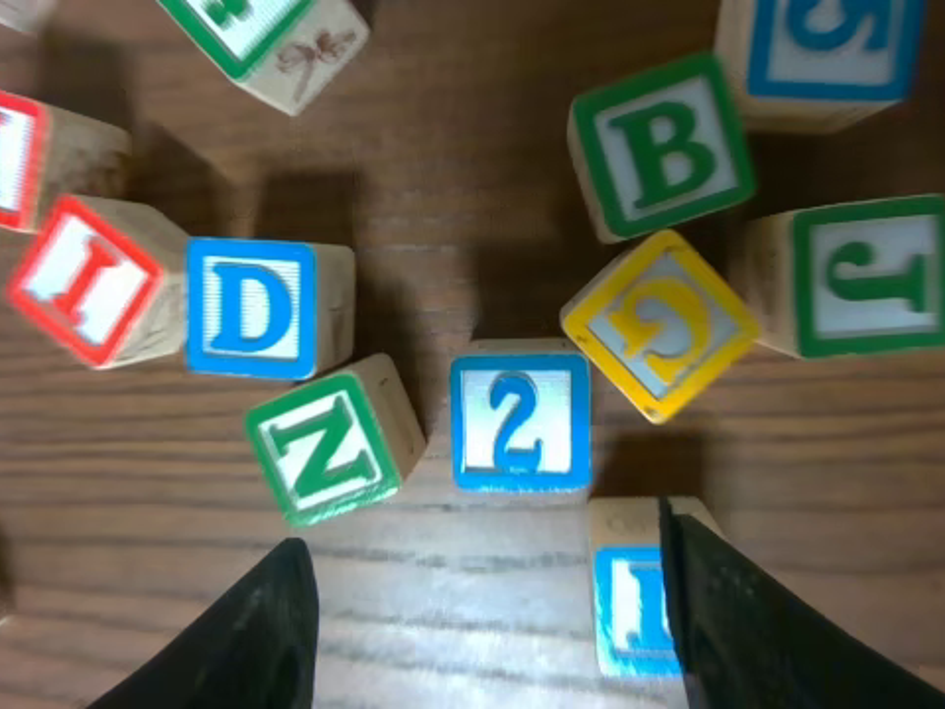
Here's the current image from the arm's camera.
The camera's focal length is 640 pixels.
Operator: If the cube seen at x=335, y=436 tows the blue block seen at x=804, y=52 behind it, which way is the pair heading in the image, left or right?
Robot: Left
Operator: If the image is read out row by row starting from the top, is the cube seen at x=335, y=436 reached before the blue block seen at x=804, y=52?
Robot: No
Operator: In a Cartesian frame with y pointing up over the image, would subtracting the y of the blue block seen at x=804, y=52 from the y of the cube seen at x=335, y=436 give a negative or positive number?
Robot: Negative
Operator: From the camera's view, is it untrue that the cube seen at x=335, y=436 is not to the left of the blue block seen at x=804, y=52?
Robot: Yes
